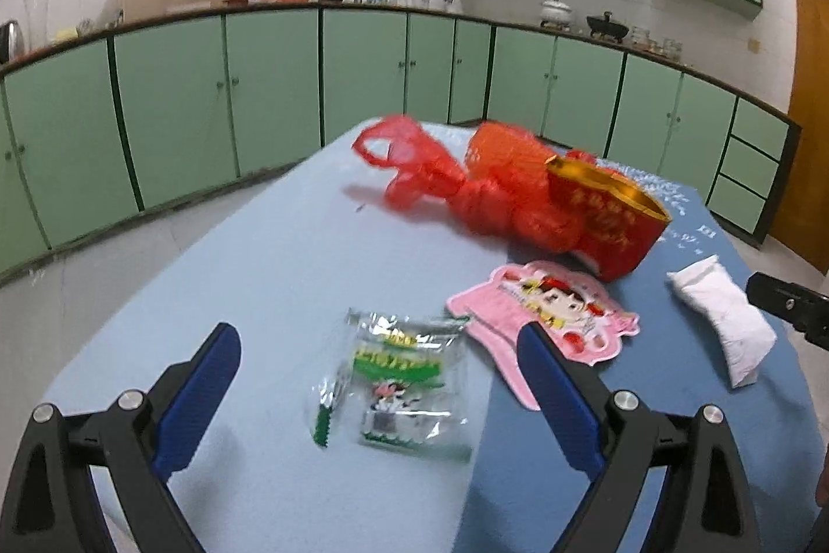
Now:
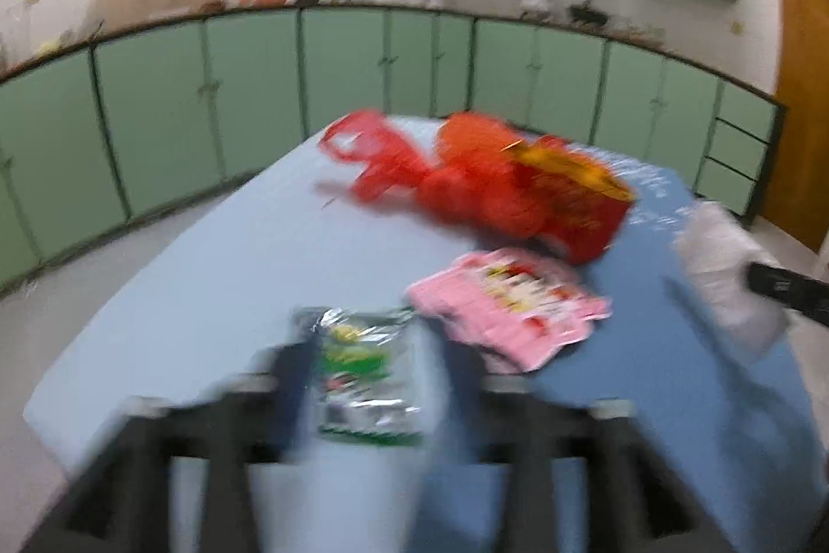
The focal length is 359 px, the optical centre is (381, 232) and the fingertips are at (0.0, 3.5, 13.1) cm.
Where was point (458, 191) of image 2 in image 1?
[493, 203]
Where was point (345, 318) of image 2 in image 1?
[398, 325]
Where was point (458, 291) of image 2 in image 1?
[499, 303]
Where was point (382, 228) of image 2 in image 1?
[415, 236]
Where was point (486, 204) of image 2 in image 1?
[521, 217]
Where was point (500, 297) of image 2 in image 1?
[539, 311]
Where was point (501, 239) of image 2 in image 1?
[534, 253]
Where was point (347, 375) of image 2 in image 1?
[397, 383]
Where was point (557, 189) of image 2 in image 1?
[594, 205]
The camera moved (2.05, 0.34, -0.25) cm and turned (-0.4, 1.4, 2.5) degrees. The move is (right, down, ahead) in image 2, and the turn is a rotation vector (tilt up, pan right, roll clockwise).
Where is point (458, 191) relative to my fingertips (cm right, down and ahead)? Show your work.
Same point in image 1: (493, 203)
Lens distortion: too large to triangulate
Depth by eye ≈ 26.3 cm
Right of the camera ≈ 5.8 cm
Down from the camera ≈ -3.1 cm
Offset = (right, down, depth) − fingertips = (5.8, -3.1, 26.3) − (0.0, 3.5, 13.1) = (5.8, -6.6, 13.2) cm
Would closing now pinch that exact spot? no
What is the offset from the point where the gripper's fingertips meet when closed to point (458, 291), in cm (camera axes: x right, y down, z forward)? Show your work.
Same point in image 1: (499, 303)
Lens distortion: too large to triangulate
Depth by eye ≈ 21.1 cm
Right of the camera ≈ 4.7 cm
Down from the camera ≈ 3.5 cm
Offset = (right, down, depth) − fingertips = (4.7, 3.5, 21.1) − (0.0, 3.5, 13.1) = (4.7, 0.0, 8.0) cm
Would closing now pinch that exact spot? no
